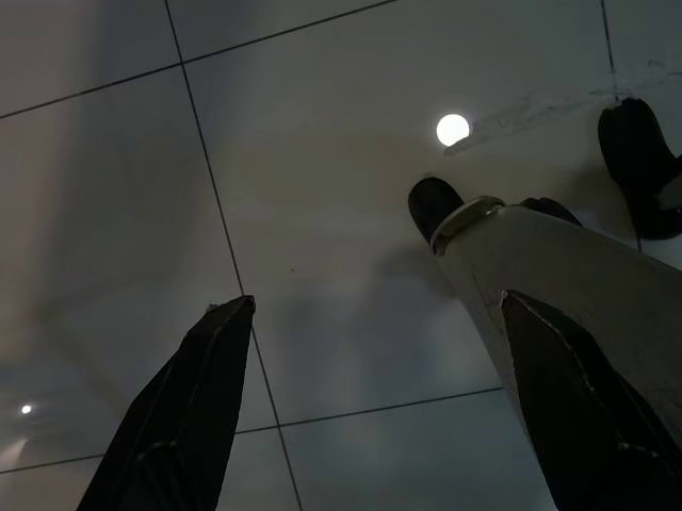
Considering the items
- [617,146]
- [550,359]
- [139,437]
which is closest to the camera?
[139,437]

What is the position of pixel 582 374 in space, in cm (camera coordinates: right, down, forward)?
(4.2, 2.1, 7.7)

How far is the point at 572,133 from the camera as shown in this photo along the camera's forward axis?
587 mm

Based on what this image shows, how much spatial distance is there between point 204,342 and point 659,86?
689 mm

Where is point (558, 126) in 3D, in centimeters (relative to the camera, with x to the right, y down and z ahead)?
(28.8, -17.2, 58.7)

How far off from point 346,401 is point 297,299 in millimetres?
181

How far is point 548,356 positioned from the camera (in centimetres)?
8.9

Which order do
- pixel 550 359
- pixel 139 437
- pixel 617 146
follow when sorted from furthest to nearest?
pixel 617 146 → pixel 550 359 → pixel 139 437

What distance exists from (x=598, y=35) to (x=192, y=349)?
66.7 cm

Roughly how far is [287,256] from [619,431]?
1.975ft

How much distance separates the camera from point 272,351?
68.2 centimetres

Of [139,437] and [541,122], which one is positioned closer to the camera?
[139,437]

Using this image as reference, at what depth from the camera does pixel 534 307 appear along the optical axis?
9.8 cm

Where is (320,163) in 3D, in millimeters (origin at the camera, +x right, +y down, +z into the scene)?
(-36, -129, 629)

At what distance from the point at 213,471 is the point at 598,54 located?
67.0 cm

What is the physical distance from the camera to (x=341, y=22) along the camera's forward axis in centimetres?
58.4

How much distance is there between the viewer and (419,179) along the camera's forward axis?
2.034 ft

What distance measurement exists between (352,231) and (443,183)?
0.146m

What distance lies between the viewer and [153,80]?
2.044ft

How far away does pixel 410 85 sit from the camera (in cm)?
59.7

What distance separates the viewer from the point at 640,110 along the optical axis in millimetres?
569

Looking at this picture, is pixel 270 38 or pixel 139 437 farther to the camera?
pixel 270 38

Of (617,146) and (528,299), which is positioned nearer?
(528,299)
